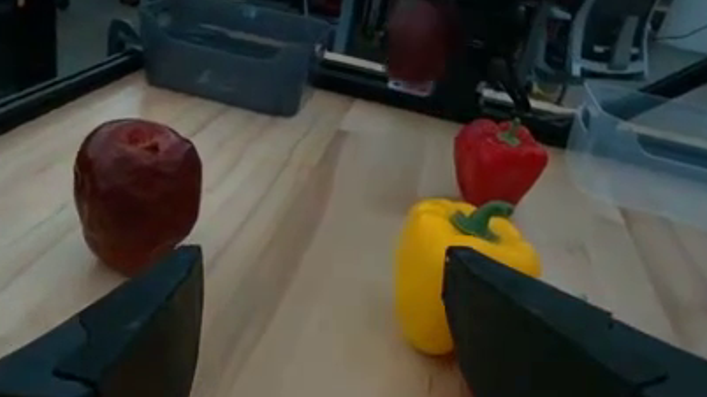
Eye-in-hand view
range to point 60,102 - 19.9 inches
nearest pick (point 486,181, point 127,208) - Point 127,208
point 593,252 camera distance - 19.0 inches
